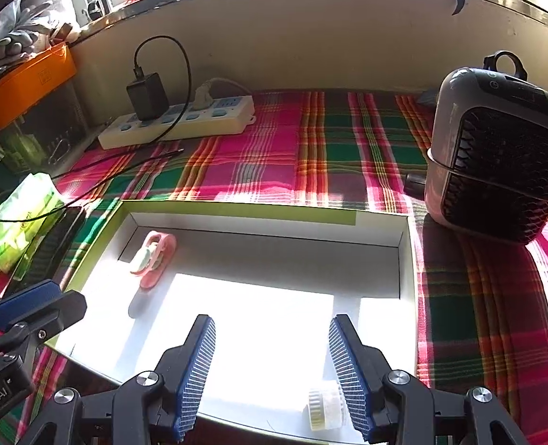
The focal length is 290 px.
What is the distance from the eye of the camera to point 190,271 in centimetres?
22.1

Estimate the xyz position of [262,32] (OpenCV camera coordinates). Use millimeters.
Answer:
(-17, -301, 392)

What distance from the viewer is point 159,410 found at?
0.06 metres

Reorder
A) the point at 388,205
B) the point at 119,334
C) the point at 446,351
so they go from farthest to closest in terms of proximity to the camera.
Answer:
the point at 388,205 → the point at 119,334 → the point at 446,351

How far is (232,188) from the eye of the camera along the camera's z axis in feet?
0.95

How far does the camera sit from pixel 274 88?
1.512 feet

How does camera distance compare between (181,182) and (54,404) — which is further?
(181,182)

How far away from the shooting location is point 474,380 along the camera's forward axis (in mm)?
132

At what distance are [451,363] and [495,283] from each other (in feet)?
0.26

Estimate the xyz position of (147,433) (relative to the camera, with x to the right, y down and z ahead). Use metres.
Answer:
(-0.031, 0.050, 0.052)

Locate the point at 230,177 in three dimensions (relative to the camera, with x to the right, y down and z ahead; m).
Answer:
(-0.045, -0.047, 0.300)

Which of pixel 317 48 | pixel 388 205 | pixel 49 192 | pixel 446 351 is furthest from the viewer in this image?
pixel 317 48

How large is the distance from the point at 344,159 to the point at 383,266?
0.14 m

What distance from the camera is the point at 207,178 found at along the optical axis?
30.6 centimetres

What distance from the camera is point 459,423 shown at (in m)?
0.06

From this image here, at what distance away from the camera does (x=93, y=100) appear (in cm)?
49.3

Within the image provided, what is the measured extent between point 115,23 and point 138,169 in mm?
321

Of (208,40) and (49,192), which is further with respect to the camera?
(208,40)

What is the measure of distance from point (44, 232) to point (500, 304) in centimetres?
47.7

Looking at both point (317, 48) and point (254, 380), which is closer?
point (254, 380)

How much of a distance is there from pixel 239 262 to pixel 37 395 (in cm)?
21.8

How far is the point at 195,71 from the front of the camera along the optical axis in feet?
1.48

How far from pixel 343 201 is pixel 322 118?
0.556 feet
